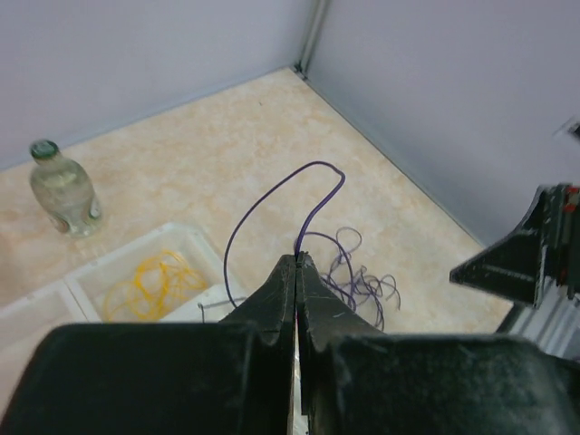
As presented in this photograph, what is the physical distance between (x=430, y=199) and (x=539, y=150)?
0.684 feet

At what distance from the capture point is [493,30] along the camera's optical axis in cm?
57.5

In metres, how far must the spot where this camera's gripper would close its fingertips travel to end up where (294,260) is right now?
0.014

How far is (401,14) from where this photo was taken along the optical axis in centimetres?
67.2

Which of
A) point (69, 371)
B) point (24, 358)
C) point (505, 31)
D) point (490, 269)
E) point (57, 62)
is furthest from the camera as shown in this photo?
point (505, 31)

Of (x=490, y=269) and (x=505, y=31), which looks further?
(x=505, y=31)

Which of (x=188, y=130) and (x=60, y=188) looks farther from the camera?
(x=188, y=130)

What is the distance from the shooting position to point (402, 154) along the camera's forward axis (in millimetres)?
828

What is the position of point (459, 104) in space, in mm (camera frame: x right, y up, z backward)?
(317, 217, -674)

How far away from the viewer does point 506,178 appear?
679mm

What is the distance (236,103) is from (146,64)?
0.199m

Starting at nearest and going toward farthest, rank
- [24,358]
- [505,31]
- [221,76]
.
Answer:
[24,358], [505,31], [221,76]

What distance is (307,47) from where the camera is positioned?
2.801 ft

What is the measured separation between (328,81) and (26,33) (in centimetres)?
61.6

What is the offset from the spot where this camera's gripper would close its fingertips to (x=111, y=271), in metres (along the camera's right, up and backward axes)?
(-0.240, -0.050, -0.308)

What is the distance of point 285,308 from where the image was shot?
0.290 feet

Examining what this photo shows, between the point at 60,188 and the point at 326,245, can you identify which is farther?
the point at 326,245

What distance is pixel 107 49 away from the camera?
1.759ft

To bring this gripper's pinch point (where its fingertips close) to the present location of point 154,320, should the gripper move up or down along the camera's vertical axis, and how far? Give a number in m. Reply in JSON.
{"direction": "down", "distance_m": 0.121}

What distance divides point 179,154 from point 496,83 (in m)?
0.574

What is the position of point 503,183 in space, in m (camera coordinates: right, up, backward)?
(0.409, 0.068, -0.688)

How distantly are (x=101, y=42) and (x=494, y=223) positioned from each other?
79.2 cm

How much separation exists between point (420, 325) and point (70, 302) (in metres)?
0.507

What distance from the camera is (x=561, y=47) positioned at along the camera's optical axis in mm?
525

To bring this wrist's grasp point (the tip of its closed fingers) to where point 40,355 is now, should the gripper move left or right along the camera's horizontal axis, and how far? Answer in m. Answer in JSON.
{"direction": "left", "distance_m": 0.025}

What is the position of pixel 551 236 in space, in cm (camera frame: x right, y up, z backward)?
(19.9, -1.5, -27.2)

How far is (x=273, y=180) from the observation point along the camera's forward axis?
66.5cm
